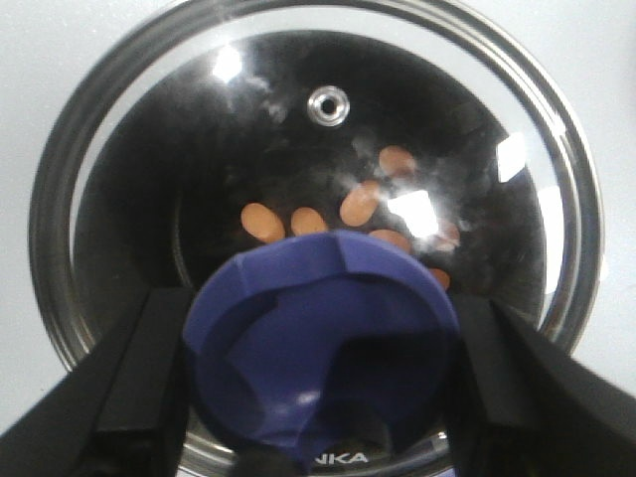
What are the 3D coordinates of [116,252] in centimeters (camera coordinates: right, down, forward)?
(-8.2, 1.5, 19.9)

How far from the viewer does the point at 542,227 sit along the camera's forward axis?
205 millimetres

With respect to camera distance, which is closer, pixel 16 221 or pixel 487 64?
pixel 487 64

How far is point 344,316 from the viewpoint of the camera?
0.091 m

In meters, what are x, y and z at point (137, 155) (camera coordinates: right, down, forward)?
(-0.071, -0.024, 0.192)

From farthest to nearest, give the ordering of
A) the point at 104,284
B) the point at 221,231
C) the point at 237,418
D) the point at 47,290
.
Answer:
the point at 221,231, the point at 104,284, the point at 47,290, the point at 237,418

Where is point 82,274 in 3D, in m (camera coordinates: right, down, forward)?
(-0.088, 0.022, 0.184)

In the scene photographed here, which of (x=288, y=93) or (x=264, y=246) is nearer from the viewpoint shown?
(x=264, y=246)

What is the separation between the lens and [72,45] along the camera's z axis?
263 mm

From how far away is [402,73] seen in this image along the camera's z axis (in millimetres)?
202

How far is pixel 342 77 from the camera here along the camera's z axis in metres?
0.204

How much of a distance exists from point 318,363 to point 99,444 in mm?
38

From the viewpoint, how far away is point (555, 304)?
0.656ft

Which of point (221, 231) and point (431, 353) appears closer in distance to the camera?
point (431, 353)

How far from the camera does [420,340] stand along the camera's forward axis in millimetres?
92

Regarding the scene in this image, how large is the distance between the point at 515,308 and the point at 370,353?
0.143 metres

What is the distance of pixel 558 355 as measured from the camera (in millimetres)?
85

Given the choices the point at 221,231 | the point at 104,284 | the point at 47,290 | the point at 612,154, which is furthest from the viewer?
the point at 612,154

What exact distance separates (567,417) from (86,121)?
0.164 metres

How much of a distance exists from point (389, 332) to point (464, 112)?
14.4 cm

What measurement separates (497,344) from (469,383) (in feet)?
0.037

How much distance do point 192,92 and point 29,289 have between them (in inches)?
6.76

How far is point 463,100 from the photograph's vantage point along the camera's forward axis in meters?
0.206
